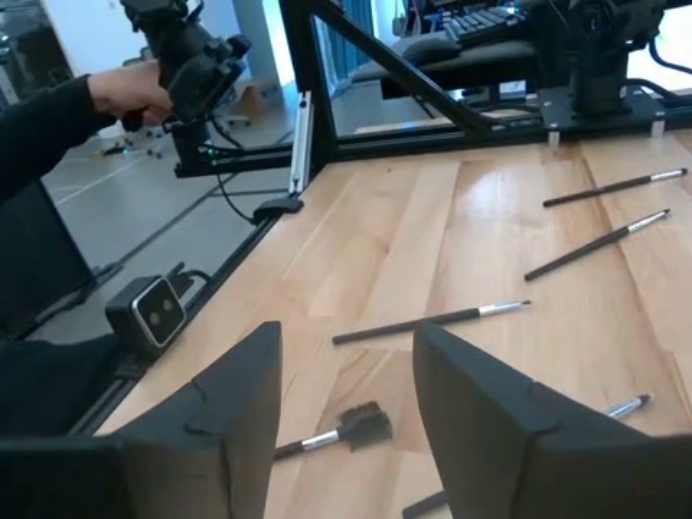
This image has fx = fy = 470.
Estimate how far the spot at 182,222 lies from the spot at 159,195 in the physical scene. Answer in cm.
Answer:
71.9 cm
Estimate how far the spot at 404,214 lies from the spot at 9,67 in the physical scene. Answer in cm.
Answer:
530.4 cm
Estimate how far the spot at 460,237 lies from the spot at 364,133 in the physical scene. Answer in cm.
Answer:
34.2 cm
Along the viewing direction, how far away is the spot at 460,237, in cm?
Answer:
44.3 cm
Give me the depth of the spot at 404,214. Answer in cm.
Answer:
50.9 cm
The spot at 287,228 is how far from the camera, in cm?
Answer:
53.0 cm
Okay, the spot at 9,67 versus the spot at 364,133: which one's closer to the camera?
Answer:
the spot at 364,133
